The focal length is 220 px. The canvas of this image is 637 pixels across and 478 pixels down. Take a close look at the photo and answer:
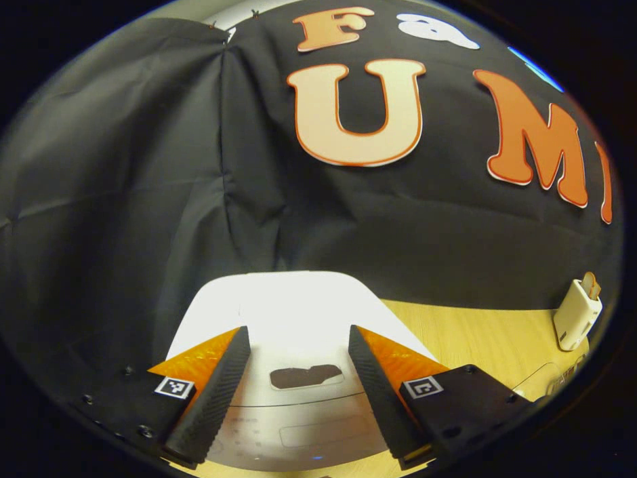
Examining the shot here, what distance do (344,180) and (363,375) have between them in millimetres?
264

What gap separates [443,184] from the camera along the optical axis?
0.223m

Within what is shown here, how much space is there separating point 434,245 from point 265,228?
334mm

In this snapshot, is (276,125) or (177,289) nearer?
(276,125)

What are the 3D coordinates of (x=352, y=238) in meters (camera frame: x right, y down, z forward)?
(0.049, -0.001, 0.314)

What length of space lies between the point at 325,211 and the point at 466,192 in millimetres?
208

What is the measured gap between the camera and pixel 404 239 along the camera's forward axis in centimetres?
26.9

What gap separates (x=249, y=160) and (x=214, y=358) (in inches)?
16.63

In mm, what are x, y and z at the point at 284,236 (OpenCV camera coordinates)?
(-68, -5, 435)

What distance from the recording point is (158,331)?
1.224 ft

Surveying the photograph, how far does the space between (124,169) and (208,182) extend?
0.204m

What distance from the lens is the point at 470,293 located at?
0.788 feet

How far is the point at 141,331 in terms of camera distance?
33.5 centimetres

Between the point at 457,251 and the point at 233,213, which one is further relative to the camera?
the point at 233,213

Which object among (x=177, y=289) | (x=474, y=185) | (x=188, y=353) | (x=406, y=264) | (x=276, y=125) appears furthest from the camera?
(x=177, y=289)

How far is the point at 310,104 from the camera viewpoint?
27.5 centimetres

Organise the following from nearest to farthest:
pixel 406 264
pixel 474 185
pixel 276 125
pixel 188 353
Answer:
pixel 188 353, pixel 474 185, pixel 406 264, pixel 276 125

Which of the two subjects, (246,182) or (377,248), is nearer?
(377,248)

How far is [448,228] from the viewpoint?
23.3 cm

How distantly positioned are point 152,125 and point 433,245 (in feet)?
1.936

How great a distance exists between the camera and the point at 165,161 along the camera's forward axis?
363 millimetres

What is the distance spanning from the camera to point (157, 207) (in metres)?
0.369

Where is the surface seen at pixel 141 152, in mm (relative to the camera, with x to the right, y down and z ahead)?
(-365, -212, 309)
